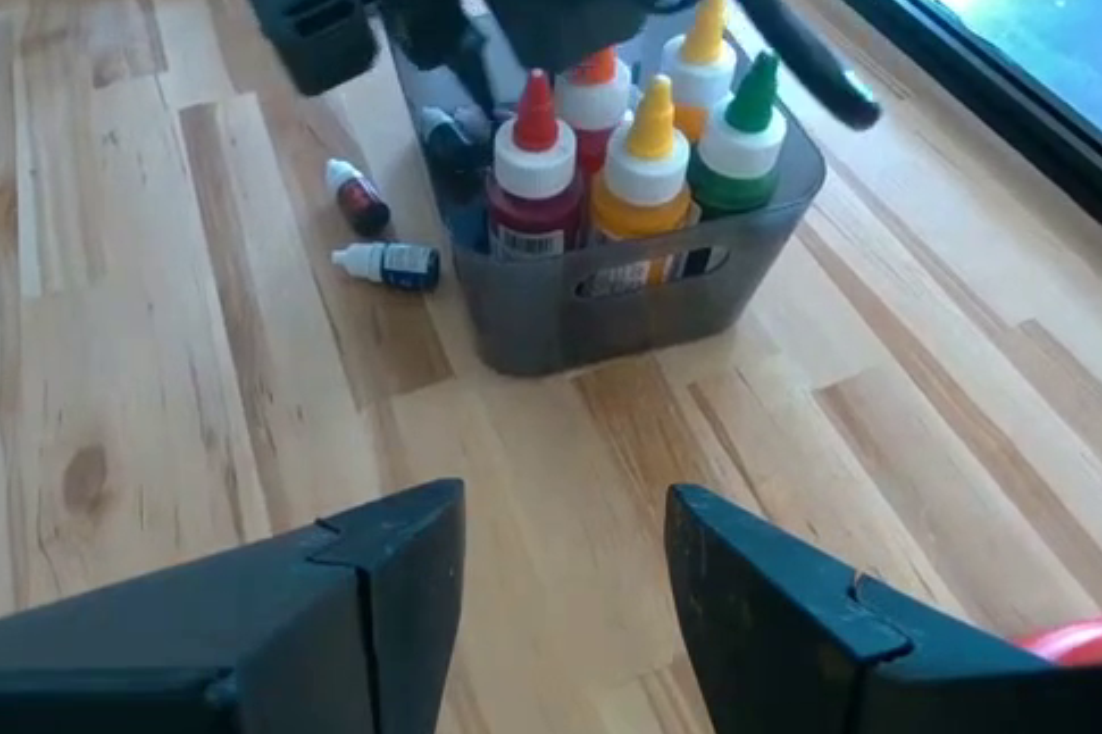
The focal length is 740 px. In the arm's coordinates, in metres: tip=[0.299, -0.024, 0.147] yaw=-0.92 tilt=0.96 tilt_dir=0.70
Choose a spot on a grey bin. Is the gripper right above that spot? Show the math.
Grey bin: pixel (639, 262)
Where the gripper would land: (570, 718)
Offset right in the picture ≈ 0.028 m
Offset up in the picture ≈ 0.129 m
Picture right, in the arm's axes = (cos(yaw), sin(yaw)) = (cos(-0.92), sin(-0.92)) = (0.606, -0.796)
Picture up, in the arm's axes = (-sin(yaw), cos(yaw)) = (0.796, 0.606)
Move = offset right · picture right + offset up · picture up = 0.028 · (0.606, -0.796) + 0.129 · (0.796, 0.606) = (0.120, 0.056) m
Target = tip + move = (0.299, -0.024) + (0.120, 0.056) = (0.419, 0.032) m
Length of the move = √(0.120² + 0.056²) = 0.132 m
Lined up (within 0.02 m)? 0.132 ≥ 0.02, so no
